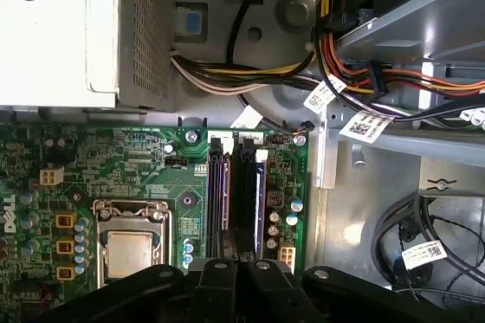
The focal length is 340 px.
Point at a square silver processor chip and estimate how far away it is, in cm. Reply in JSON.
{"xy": [130, 248], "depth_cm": 23.1}
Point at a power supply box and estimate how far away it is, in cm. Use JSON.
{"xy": [45, 22], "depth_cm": 8.2}
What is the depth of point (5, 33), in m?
0.082
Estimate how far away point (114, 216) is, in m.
0.230
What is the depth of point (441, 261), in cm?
24.8
